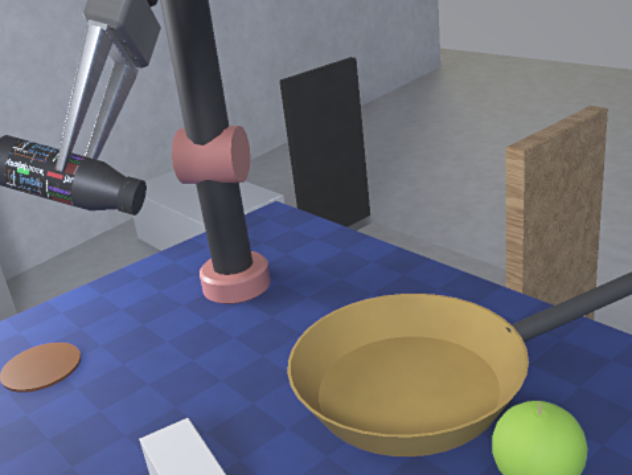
Compare the coaster at pixel x=40, y=367 with the bottle at pixel x=68, y=185: which one is closer to the camera?
The bottle
Work out whether the surface at x=413, y=381 or the surface at x=77, y=93 is the more distant one.
The surface at x=413, y=381
Guess how far the pan at pixel x=425, y=365 is from the lens. Use centimeters.
~78.9 cm
closer to camera: the surface at x=505, y=356 or the surface at x=213, y=459?
The surface at x=213, y=459
Camera distance of the surface at x=278, y=197 in centimeters?
~296.3 cm
the camera and the surface at x=299, y=265 more than 80 cm apart?
Yep
Looking at this photo, what's the depth of the surface at x=433, y=442 in centimeters?
~64.9 cm
